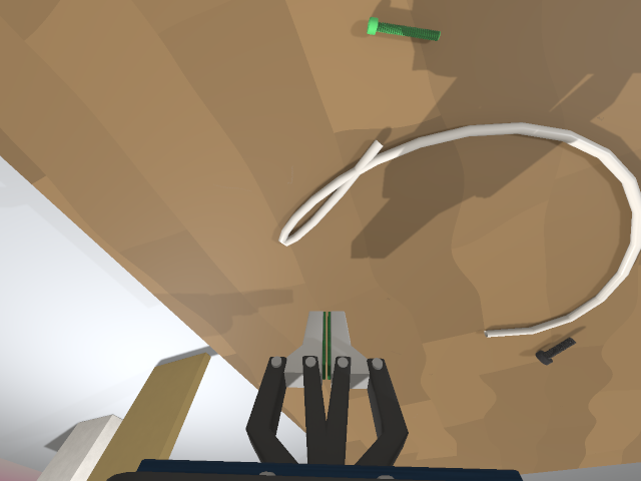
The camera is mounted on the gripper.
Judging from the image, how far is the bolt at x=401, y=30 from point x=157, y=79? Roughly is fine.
Just about 95 mm.
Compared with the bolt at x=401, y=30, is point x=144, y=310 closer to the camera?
No
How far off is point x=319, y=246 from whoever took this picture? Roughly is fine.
Somewhere near 142 mm.
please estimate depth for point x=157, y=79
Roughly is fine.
That's 100 mm.
